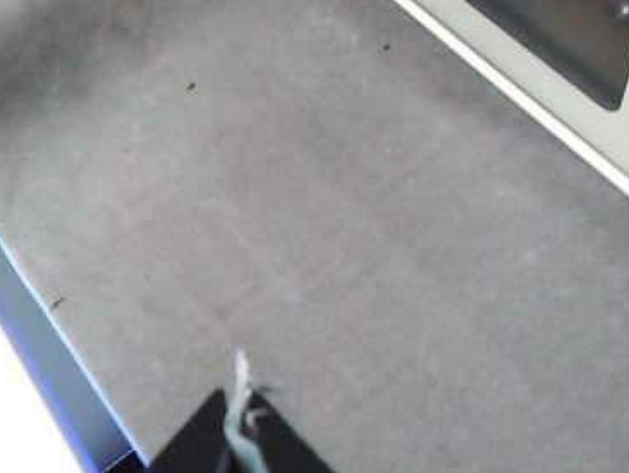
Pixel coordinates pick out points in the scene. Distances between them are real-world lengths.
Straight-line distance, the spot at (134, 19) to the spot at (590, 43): 298 millimetres.
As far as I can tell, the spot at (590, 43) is 332 millimetres from the camera.
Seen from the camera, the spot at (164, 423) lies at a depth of 405 millimetres.
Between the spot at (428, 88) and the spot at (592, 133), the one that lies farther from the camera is the spot at (428, 88).
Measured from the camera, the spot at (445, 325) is 400 millimetres away.
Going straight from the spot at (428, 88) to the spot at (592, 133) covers 103 millimetres.
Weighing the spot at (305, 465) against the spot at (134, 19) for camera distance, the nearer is the spot at (305, 465).
